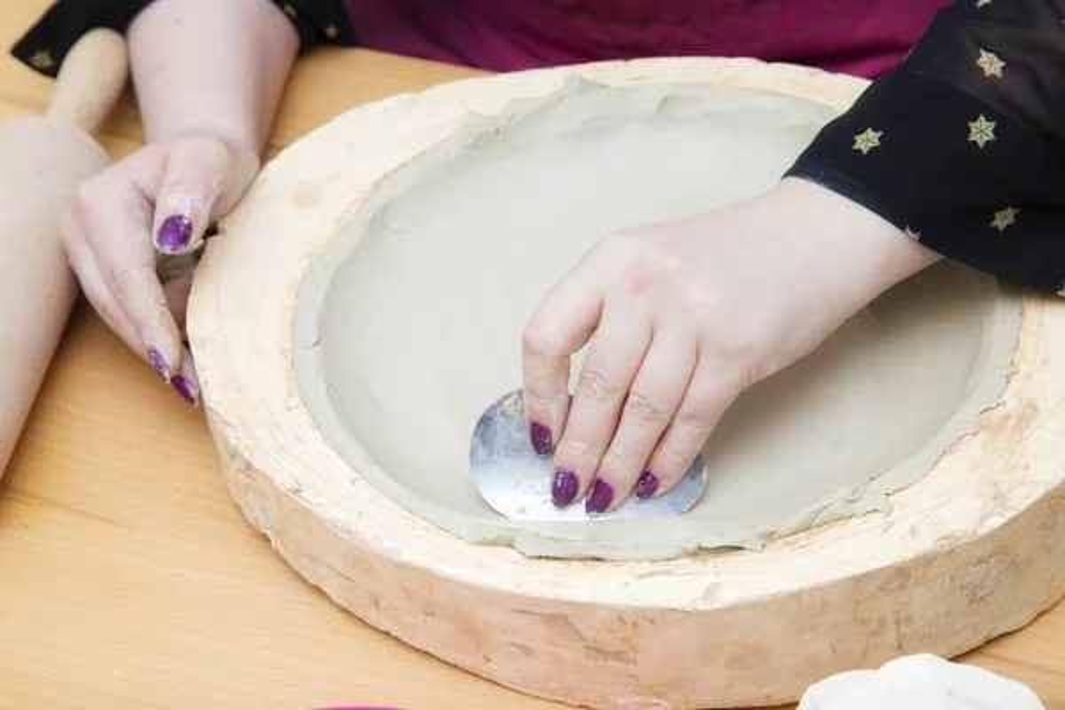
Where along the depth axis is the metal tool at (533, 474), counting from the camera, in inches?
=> 33.8 in
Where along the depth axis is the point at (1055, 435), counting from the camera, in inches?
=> 31.8 in
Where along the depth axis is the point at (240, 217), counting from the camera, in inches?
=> 37.1 in
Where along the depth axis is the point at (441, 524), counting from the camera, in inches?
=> 31.5 in
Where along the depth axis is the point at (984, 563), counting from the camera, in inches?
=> 30.9 in
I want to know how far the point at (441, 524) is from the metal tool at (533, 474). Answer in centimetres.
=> 7.1 cm
